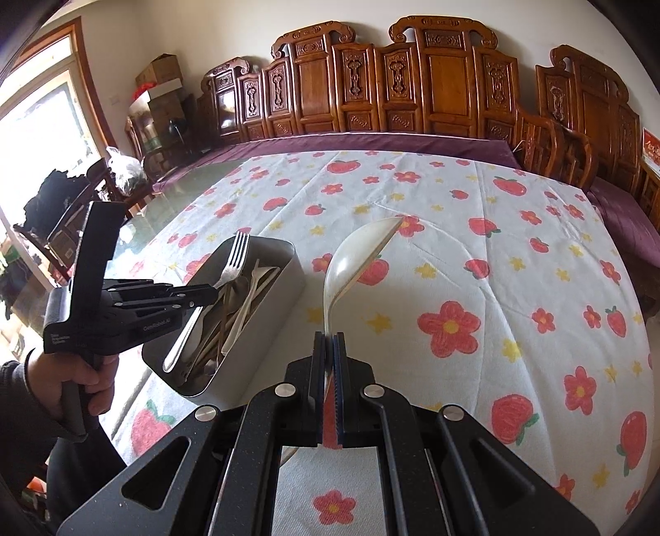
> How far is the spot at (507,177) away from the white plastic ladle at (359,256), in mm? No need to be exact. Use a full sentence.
The actual distance between the spot at (507,177) and the white plastic ladle at (359,256) is close to 536 mm.
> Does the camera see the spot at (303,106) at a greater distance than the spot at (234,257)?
Yes
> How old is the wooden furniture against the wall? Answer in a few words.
Can't tell from the photo
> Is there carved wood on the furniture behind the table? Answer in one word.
Yes
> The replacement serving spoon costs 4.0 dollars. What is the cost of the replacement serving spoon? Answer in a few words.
4.0 dollars
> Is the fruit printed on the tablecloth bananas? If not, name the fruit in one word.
Strawberries
